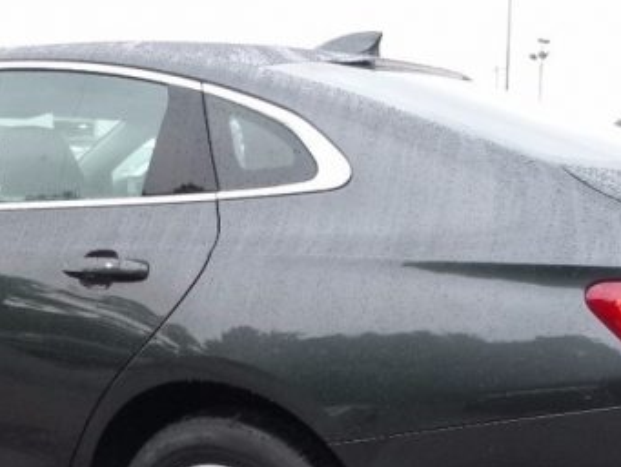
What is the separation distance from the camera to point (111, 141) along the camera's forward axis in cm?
290

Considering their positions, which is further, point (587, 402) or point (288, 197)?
point (288, 197)

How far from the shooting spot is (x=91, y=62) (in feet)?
9.93

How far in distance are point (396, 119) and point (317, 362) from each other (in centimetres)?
58

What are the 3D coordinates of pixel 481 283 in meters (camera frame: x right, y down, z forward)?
(0.33, 0.10, 2.16)

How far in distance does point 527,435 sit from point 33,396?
1.30 m

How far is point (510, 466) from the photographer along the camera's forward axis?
2.06 m

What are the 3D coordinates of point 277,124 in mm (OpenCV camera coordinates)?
(-76, -245, 2601)

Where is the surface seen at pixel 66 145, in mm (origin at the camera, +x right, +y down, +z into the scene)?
(-649, -233, 2988)

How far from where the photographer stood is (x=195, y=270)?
2513mm

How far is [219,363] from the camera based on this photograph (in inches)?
93.8

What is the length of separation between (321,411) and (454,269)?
15.3 inches

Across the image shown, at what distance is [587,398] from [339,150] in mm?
799

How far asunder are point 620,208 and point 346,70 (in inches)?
37.0

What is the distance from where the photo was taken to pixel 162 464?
251cm

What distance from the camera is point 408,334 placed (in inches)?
85.8

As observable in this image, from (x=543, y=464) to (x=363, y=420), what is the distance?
0.36 m

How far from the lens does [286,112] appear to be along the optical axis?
2.61 metres

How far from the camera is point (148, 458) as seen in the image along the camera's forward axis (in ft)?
8.32

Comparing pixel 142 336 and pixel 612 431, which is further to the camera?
pixel 142 336
